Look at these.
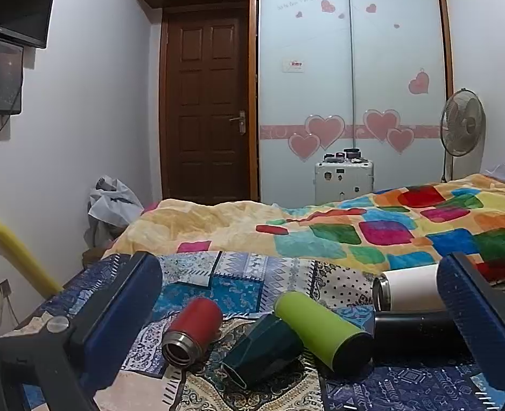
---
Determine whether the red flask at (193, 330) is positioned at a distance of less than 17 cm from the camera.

no

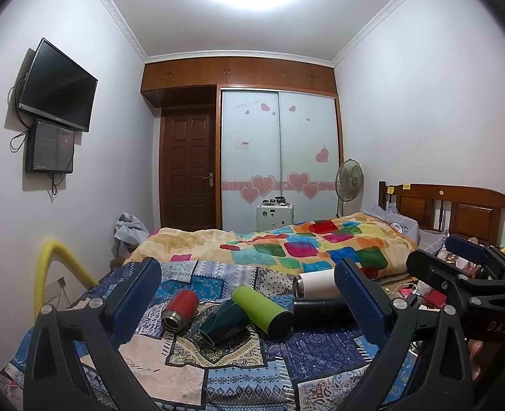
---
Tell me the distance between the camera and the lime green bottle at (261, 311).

~38.0 cm

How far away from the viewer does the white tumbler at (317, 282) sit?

~46.6 cm

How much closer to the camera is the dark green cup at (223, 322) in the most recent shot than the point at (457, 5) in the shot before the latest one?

143.6 cm

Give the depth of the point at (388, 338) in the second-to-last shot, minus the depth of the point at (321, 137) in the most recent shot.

-200.4 cm

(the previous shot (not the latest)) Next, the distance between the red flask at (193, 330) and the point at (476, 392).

~36.5 cm

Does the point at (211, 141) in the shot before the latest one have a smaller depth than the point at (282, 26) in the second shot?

no

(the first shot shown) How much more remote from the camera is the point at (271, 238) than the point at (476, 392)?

~59.1 cm

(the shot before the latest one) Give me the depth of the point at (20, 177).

~123.1 cm

